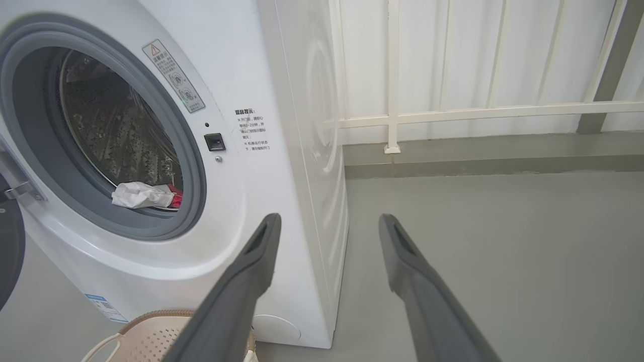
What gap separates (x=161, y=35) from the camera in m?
0.25

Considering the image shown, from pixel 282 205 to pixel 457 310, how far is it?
271 mm

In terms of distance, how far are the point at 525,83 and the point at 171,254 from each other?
1.40 meters

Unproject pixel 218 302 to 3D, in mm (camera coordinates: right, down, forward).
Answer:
(-28, 27, 67)

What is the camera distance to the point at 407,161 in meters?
1.12

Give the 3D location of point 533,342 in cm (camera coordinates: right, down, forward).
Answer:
(43.0, 28.2, 47.7)

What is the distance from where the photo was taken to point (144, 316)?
0.49 m

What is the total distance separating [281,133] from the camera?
10.63 inches

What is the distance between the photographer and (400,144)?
129.7 centimetres

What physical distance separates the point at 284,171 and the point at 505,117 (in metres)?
1.31

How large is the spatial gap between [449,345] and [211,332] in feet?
0.19

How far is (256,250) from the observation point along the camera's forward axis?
3.37 inches

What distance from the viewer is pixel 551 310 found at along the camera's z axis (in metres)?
0.52

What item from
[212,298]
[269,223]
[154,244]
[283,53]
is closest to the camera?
[212,298]

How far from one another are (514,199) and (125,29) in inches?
44.18

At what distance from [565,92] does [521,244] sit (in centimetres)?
80.5

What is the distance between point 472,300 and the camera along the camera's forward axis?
58.0 centimetres

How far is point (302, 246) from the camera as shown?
0.35 meters

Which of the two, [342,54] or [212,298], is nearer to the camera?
[212,298]

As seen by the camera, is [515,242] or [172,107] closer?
[172,107]

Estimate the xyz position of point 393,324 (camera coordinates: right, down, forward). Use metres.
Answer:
(0.167, 0.280, 0.564)

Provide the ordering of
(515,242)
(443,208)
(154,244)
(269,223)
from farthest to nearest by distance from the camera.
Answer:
1. (443,208)
2. (515,242)
3. (154,244)
4. (269,223)

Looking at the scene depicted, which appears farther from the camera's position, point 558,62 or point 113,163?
point 558,62
